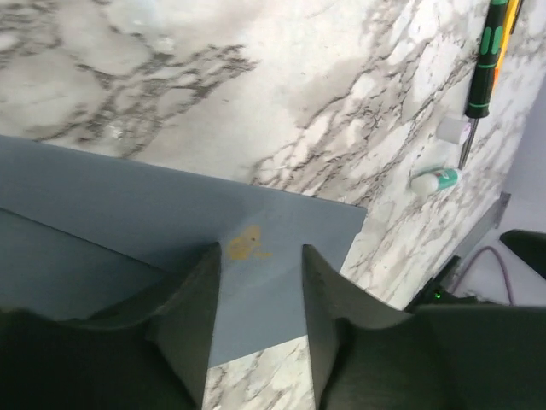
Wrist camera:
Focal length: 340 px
How far must you still advance to be level with the green-handled screwdriver at (482, 83)?
A. 19.4 cm B. 10.3 cm C. 68.8 cm D. 36.6 cm
=> A. 19.4 cm
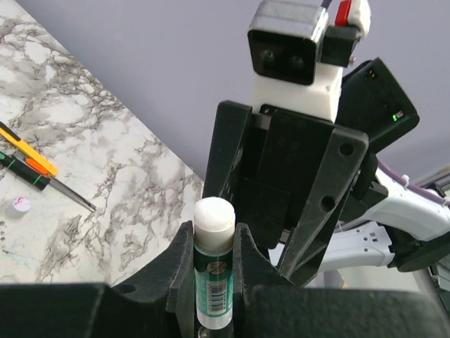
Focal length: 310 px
How far must you still advance to be level with the small white cap at (20, 207)?
A. 25.5 cm B. 14.1 cm
=> B. 14.1 cm
